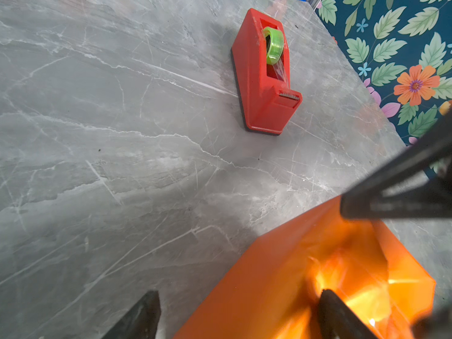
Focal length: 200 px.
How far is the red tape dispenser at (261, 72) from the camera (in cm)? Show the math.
True size ≈ 8.1 cm
Edges: (235, 77), (289, 67)
Size in pixels = sqrt((289 - 235)^2 + (77 - 67)^2) = 55 px
Depth = focal length * true size / size in pixels = 200 * 8.1 / 55 = 29.5 cm
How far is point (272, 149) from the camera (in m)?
0.30
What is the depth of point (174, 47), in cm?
29.1
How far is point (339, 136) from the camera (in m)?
0.40
